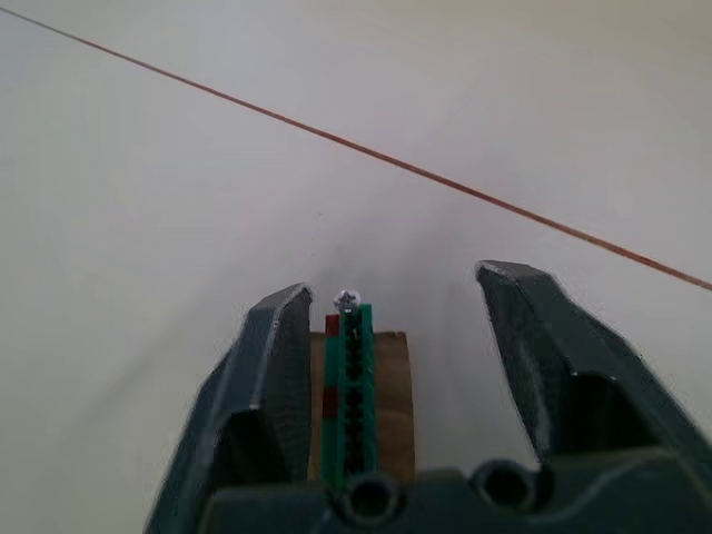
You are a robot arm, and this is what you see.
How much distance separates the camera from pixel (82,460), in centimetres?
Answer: Depth: 9.5 cm.
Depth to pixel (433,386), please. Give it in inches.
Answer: Roughly 4.1 in from the viewpoint.
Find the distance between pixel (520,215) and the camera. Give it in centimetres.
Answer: Pixel (520,215) sits about 14.3 cm away.
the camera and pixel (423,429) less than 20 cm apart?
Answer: yes
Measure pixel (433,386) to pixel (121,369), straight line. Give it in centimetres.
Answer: Estimated: 7.7 cm.
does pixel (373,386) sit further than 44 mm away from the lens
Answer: yes
